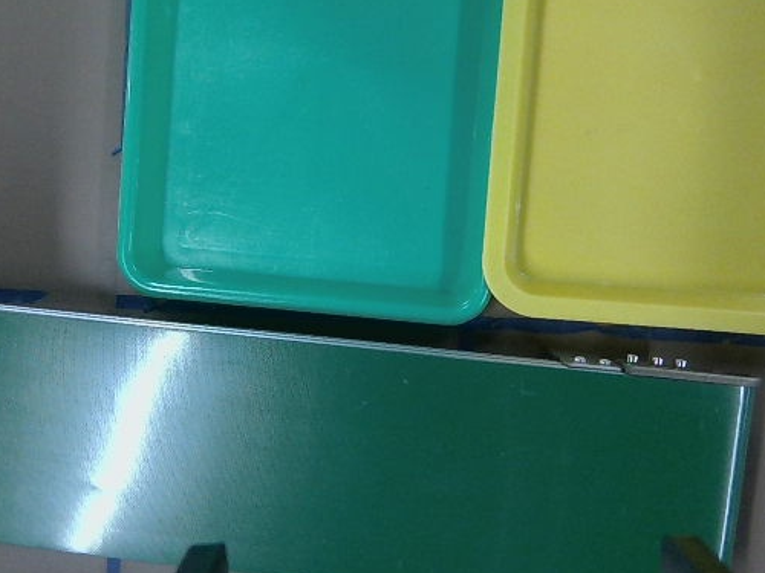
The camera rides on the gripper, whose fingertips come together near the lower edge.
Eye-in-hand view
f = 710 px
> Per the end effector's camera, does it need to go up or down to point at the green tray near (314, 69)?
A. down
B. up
B
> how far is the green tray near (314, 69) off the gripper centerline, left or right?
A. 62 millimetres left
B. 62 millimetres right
A
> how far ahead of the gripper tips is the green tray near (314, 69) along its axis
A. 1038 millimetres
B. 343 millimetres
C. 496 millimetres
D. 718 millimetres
B
